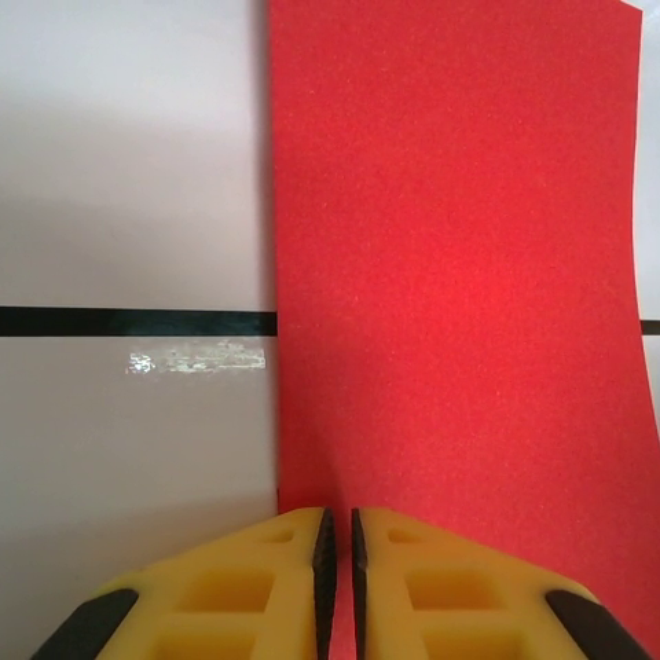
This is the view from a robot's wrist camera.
Q1. gripper to the red sheet at x=465, y=392 move?? left right up down fwd back
(in centimeters) Leave out the unit. Use signs: + is right and up and forward.
A1. +2.5, +1.3, +2.4

